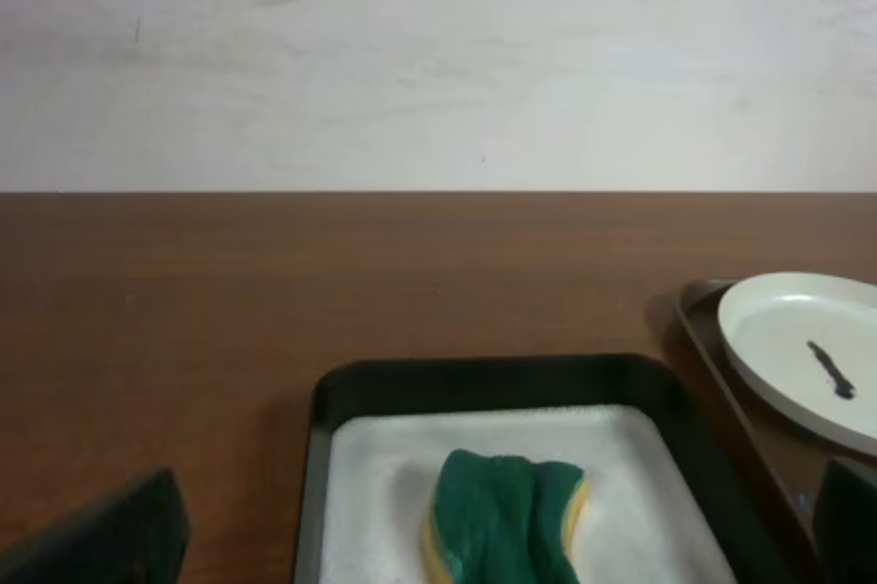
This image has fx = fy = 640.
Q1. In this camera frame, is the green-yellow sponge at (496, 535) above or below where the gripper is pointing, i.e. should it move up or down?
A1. Down, in the camera frame.

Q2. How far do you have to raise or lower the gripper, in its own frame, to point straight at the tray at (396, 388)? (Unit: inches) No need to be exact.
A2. It's 5 inches down.

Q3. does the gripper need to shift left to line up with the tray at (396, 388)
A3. yes

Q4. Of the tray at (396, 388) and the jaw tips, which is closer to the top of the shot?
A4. The tray at (396, 388) is nearer the top of the shot than the jaw tips.

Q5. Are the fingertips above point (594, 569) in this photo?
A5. Yes.

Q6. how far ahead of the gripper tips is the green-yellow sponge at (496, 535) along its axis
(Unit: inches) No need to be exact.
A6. Around 5 inches forward.

